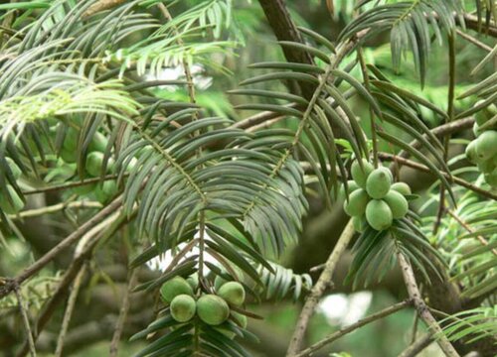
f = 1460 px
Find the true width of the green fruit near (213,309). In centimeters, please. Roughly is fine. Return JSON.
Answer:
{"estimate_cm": 2}
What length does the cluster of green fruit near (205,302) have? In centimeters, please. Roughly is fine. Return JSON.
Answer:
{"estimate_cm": 5}
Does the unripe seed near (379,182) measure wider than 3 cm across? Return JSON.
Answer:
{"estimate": false}
